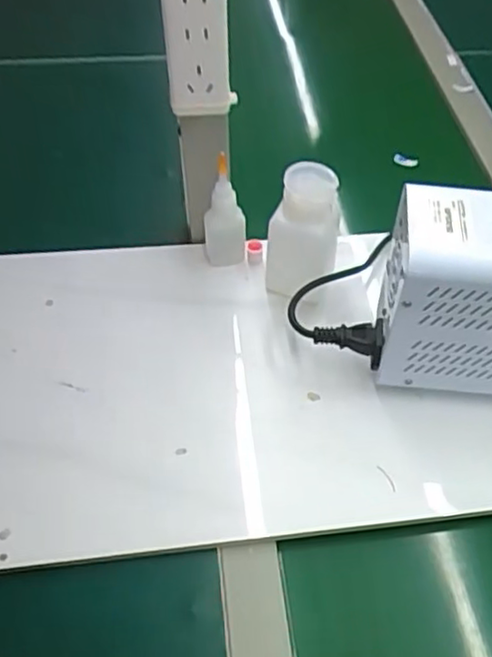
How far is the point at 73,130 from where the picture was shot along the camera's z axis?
3.129ft

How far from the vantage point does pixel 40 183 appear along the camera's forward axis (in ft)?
3.449

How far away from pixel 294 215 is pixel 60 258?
0.233 meters

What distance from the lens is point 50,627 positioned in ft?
1.353

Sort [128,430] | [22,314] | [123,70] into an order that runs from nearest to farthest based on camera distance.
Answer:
[128,430], [22,314], [123,70]

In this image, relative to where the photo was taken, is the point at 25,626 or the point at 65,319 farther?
the point at 65,319

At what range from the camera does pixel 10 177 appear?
41.77 inches

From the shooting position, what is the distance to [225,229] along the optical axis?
0.596 meters

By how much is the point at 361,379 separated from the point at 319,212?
13.8 cm

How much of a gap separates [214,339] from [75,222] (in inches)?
24.20

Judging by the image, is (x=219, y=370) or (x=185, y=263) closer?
(x=219, y=370)

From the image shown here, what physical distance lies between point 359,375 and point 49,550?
0.860 ft

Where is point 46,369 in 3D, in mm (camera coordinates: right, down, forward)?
(-161, 34, 545)

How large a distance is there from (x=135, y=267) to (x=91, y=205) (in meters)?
0.474

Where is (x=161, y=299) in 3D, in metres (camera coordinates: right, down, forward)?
(-0.075, -0.025, 0.593)

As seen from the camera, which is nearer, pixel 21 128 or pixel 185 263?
pixel 185 263

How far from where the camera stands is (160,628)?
0.415 m

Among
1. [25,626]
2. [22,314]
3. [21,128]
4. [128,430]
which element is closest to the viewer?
[25,626]

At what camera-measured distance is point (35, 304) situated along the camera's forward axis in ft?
1.923

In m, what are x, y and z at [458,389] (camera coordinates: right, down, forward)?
(0.167, 0.048, 0.498)

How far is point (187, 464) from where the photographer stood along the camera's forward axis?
491mm

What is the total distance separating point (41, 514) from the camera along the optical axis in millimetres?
467

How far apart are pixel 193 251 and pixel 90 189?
18.06 inches
